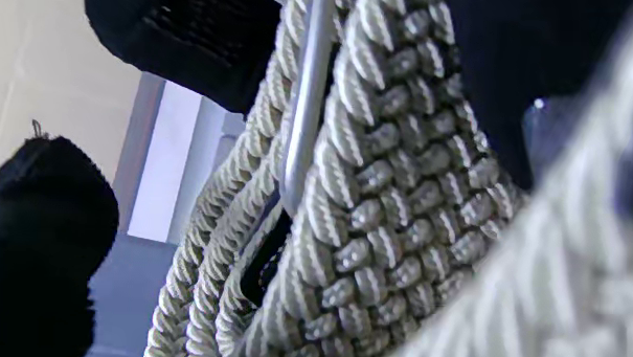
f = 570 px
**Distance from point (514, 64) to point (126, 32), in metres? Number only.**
0.072

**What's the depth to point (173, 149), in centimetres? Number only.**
39.2

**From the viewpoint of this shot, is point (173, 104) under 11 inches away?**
nope

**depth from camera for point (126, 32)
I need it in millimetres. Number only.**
100

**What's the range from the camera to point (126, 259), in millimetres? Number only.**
378

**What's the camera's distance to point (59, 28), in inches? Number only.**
15.2

